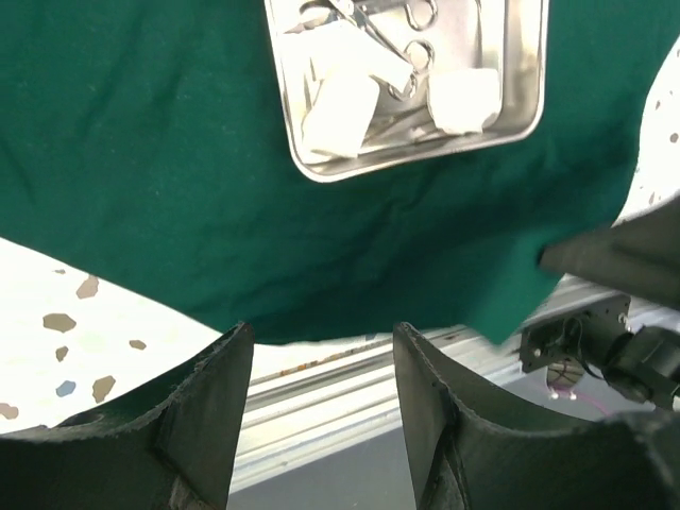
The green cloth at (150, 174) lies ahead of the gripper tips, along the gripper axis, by 6.5in.
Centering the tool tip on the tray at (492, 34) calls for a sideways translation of 5.5in right.
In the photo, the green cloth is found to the left of the gripper.
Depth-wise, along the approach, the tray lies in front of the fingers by 12.3in.
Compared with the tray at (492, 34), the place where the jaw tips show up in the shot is lower.
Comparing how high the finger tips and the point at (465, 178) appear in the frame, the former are lower.
